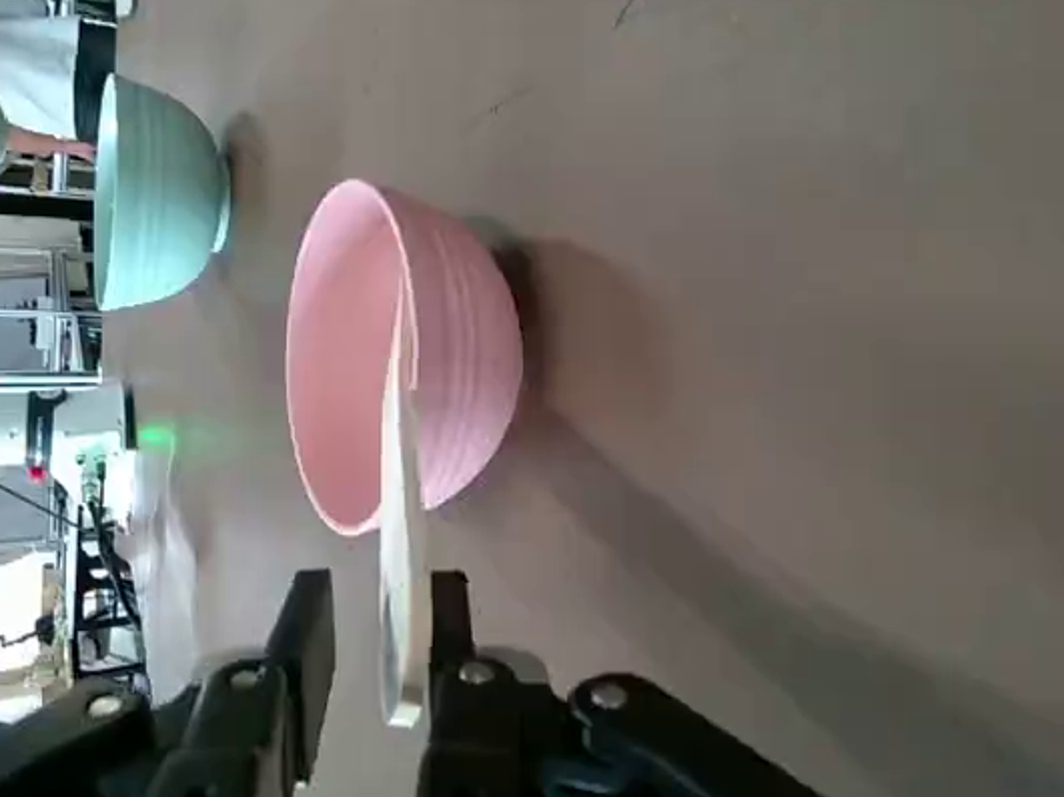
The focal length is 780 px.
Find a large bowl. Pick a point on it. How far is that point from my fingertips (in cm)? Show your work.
Where the fingertips would meet: at (382, 601), depth ≈ 15.6 cm
Large bowl: at (163, 197), depth ≈ 59.3 cm
Ahead = object depth - fingertip depth = 59.3 - 15.6 = 43.7 cm
Right of the fingertips ≈ -19.2 cm
Down from the fingertips ≈ -15.6 cm
Straight-line distance = √(ahead² + right² + down²) = √(43.7² + (-19.2)² + (-15.6)²) = 50.2 cm
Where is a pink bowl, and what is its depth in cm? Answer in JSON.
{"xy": [371, 237], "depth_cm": 29.5}
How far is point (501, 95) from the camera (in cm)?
28.4
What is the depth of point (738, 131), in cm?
18.9
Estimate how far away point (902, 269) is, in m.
0.152
